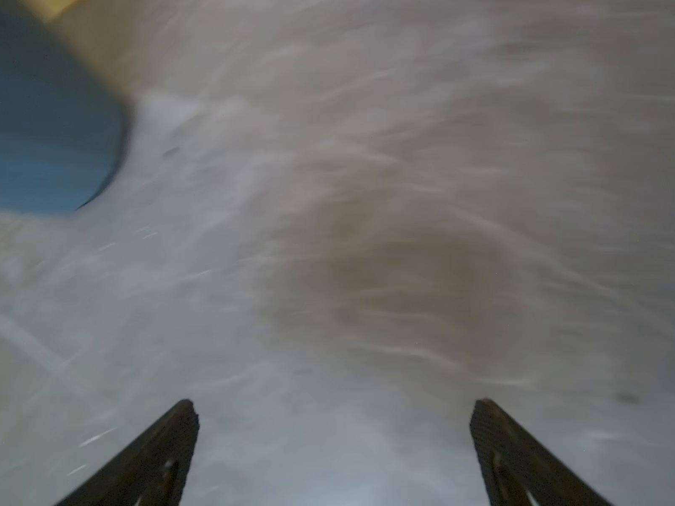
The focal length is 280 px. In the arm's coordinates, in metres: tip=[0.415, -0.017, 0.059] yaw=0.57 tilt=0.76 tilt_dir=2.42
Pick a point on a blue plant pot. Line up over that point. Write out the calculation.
Blue plant pot: pixel (10, 123)
Where the gripper would land: (356, 389)
Offset right in the image ≈ -0.150 m
Offset up in the image ≈ 0.115 m
Image right, in the arm's axes = (cos(yaw), sin(yaw)) = (cos(0.57), sin(0.57)) = (0.842, 0.540)
Image up, in the arm's axes = (-sin(yaw), cos(yaw)) = (-0.540, 0.842)
Move = offset right × image right + offset up × image up = -0.150 × (0.842, 0.540) + 0.115 × (-0.540, 0.842) = (-0.188, 0.016) m
Target = tip + move = (0.415, -0.017) + (-0.188, 0.016) = (0.227, -0.001) m
Length of the move = √((-0.188)² + 0.016²) = 0.189 m
Lined up already (within 0.02 m)? 0.189 ≥ 0.02, so no
